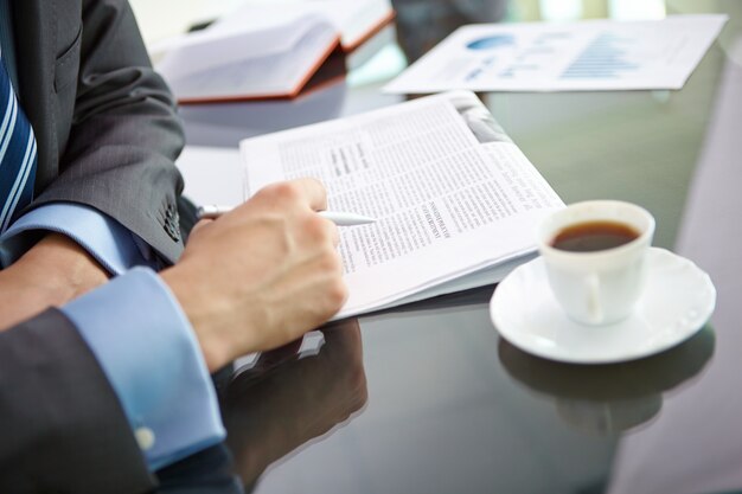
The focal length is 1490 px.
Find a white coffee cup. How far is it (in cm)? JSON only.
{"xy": [597, 268], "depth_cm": 84.2}
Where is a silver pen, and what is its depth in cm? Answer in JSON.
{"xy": [330, 216], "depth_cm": 101.3}
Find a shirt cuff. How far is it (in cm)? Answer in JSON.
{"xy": [152, 365], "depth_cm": 85.3}
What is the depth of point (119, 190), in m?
1.132
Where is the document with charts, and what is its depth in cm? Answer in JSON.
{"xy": [564, 57], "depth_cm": 141.4}
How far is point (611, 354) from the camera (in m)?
0.838
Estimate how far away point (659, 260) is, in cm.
91.3
